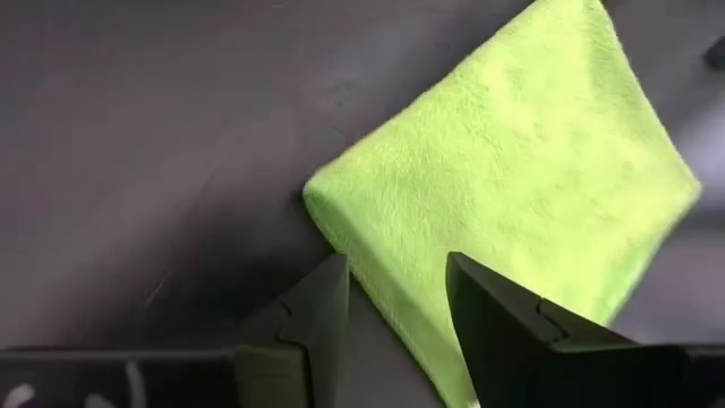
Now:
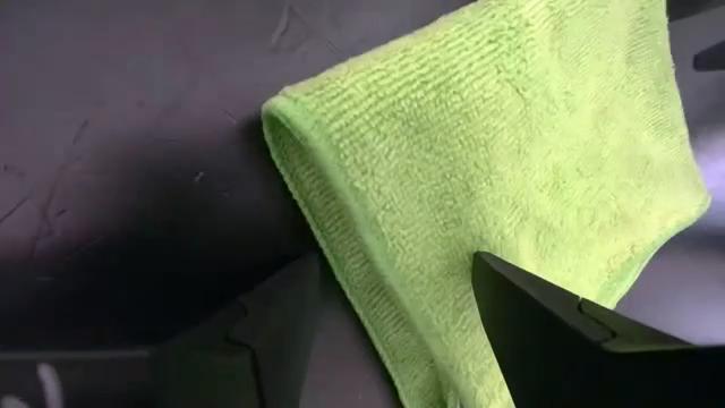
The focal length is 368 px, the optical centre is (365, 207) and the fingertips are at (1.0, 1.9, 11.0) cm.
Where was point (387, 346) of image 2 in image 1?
[421, 347]
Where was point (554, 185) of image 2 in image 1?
[537, 203]
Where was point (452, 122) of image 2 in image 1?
[438, 175]
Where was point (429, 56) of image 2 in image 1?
[414, 131]
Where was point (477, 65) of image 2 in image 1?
[451, 130]
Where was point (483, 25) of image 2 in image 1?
[451, 99]
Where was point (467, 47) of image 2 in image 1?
[441, 119]
